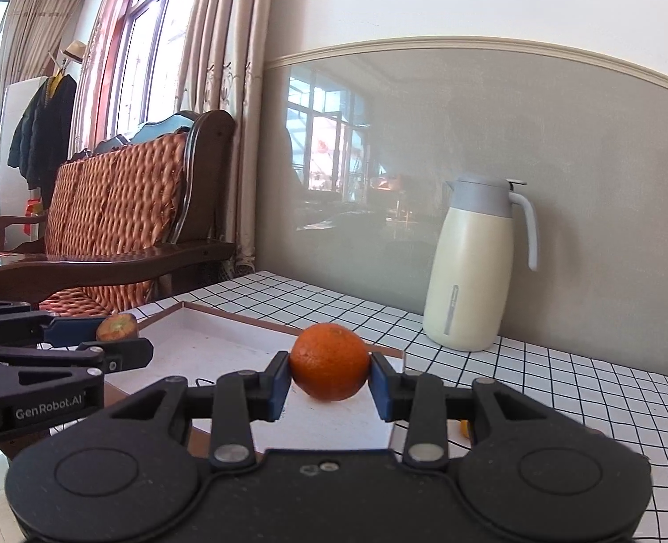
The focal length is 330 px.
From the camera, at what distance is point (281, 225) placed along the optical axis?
831 millimetres

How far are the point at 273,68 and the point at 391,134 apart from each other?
40.1 cm

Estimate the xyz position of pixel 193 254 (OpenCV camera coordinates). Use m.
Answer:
(-0.317, -0.040, 0.702)

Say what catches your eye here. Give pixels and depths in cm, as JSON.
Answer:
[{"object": "carrot stub", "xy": [117, 328], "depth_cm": 17.4}]

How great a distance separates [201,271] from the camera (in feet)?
2.521

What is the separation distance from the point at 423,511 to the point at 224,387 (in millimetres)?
63

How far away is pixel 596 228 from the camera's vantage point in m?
0.455

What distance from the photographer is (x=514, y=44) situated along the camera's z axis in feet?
1.501

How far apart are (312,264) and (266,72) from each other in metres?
0.544

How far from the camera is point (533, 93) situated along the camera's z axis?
0.470 metres

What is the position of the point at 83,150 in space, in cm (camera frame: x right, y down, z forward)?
(-136.5, -67.5, 133.4)

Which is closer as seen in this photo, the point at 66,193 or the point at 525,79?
the point at 525,79

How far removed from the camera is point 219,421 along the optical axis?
0.220ft

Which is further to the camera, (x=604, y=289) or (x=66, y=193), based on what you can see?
(x=66, y=193)

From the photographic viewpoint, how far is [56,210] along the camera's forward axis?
1346 mm

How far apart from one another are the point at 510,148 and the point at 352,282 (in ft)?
1.454

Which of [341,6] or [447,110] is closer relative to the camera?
[447,110]

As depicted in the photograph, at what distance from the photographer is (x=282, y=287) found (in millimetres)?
716
